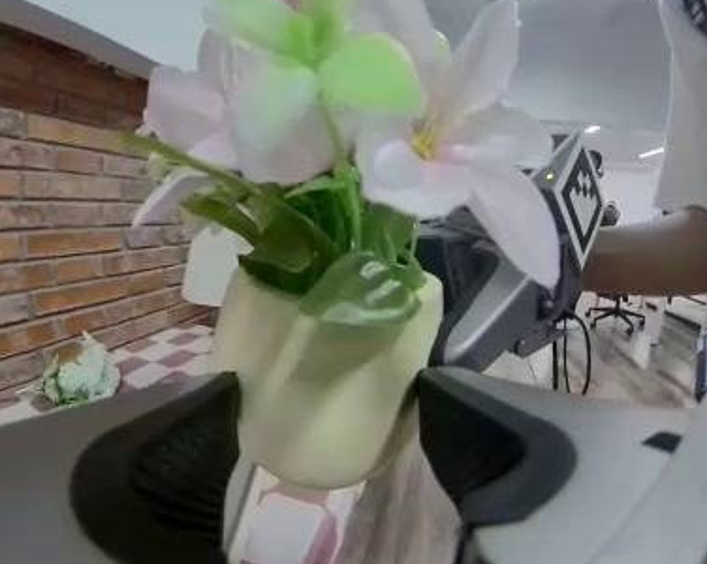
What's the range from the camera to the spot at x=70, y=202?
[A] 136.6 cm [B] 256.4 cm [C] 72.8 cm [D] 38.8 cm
D
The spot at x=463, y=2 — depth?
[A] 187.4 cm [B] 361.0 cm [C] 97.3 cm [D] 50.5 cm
A
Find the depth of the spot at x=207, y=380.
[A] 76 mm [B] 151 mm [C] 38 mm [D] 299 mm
A
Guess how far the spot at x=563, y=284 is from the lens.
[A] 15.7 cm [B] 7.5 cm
A
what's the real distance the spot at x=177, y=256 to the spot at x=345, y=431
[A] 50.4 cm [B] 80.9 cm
B
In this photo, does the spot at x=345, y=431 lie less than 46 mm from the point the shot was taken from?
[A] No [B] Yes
A
